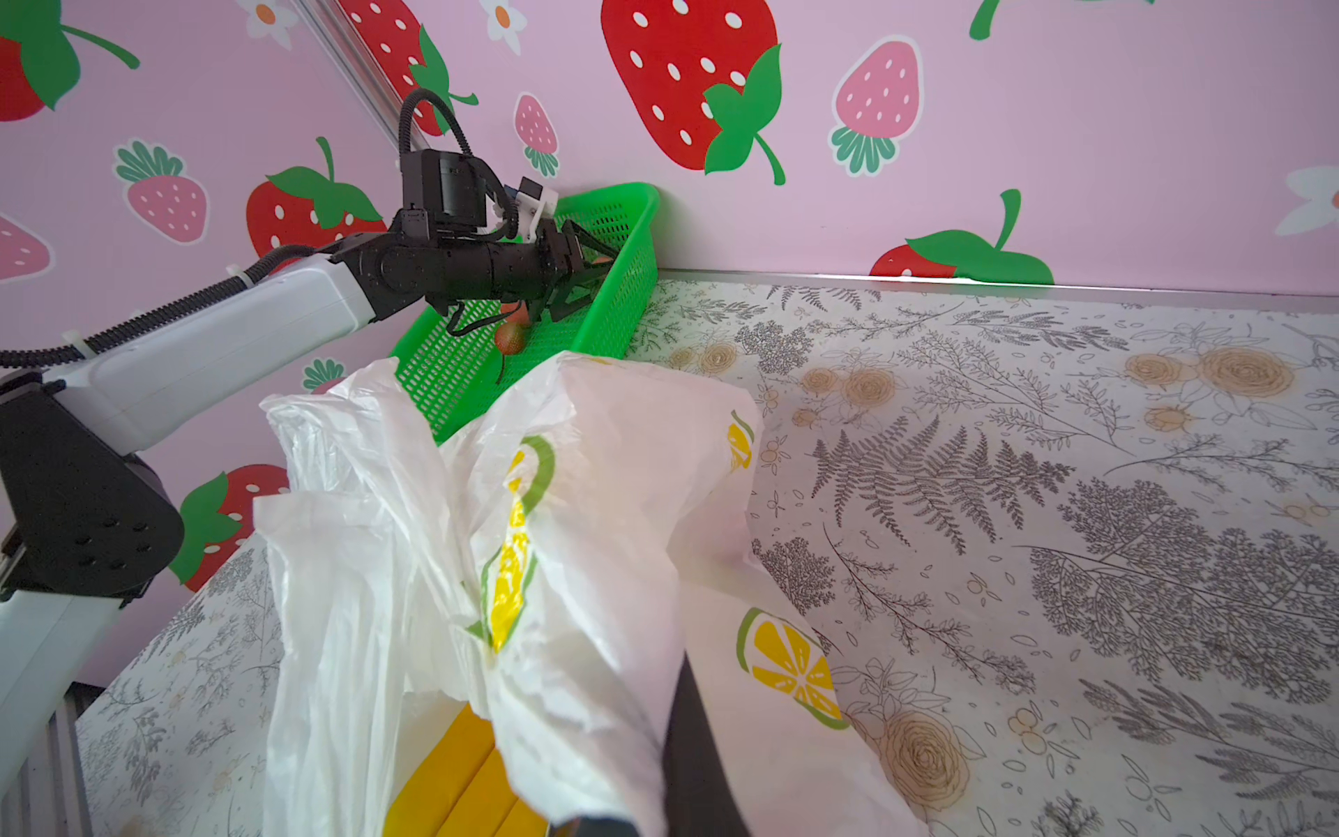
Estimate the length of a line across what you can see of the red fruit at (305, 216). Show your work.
True size ~ 14.8 cm
Edge pixels: (256, 252), (350, 184)
Size in pixels = sqrt((350 - 256)**2 + (252 - 184)**2) = 116 px
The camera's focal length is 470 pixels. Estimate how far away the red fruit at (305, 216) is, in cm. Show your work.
Depth = focal length * true size / size in pixels = 470 * 14.8 / 116 = 60.0 cm
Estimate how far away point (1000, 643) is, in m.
0.255
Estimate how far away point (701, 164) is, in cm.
50.1
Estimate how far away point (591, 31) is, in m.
0.462
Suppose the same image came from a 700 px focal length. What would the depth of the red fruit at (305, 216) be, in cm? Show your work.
Depth = focal length * true size / size in pixels = 700 * 14.8 / 116 = 89.3 cm
